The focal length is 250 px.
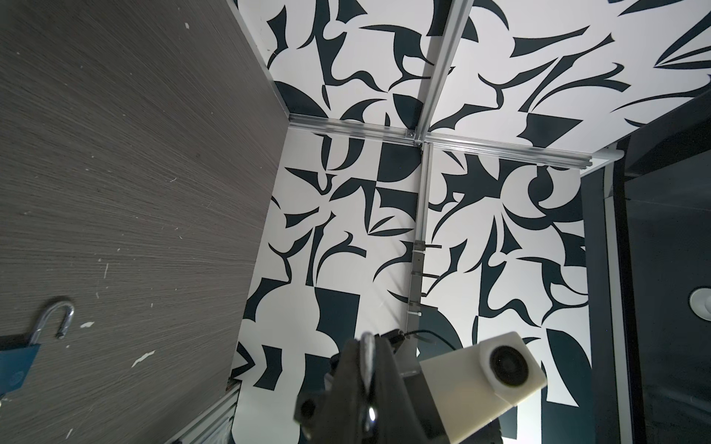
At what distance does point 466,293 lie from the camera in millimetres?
700

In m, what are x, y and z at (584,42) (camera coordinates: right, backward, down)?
(0.398, -0.448, -0.287)

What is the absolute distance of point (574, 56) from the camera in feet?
1.561

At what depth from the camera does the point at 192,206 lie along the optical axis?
1.368 ft

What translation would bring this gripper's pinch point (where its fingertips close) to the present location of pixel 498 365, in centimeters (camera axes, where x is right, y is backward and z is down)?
(8.8, -6.7, 4.2)

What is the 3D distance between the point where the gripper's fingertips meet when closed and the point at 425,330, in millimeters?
659

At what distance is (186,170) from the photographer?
396 mm

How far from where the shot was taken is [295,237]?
2.476 feet

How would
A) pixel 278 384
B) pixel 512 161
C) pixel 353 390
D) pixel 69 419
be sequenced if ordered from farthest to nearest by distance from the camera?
pixel 512 161, pixel 278 384, pixel 69 419, pixel 353 390

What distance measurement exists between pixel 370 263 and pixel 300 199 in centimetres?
28.4

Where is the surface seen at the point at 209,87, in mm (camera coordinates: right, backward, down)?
(-263, -421, -199)

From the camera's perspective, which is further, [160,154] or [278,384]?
[278,384]

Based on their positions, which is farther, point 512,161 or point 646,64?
point 512,161

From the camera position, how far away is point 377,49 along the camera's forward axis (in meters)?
0.541

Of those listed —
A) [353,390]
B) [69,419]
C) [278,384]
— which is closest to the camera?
[353,390]

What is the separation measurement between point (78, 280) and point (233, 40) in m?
0.423

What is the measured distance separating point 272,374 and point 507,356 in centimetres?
69.5

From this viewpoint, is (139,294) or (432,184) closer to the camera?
(139,294)

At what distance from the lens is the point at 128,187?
0.309m

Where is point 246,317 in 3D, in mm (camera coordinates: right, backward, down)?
(-338, -708, 280)

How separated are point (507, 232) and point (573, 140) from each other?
301mm

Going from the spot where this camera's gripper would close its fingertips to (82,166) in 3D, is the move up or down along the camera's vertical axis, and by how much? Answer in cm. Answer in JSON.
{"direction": "up", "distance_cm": 9.6}

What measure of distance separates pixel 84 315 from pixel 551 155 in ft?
3.442

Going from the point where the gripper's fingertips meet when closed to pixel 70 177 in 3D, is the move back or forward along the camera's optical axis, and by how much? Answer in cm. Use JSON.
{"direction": "forward", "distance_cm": 15.7}

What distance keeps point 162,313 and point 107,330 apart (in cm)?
7.8

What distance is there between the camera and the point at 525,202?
75.4 cm

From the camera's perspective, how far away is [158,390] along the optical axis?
0.398 m
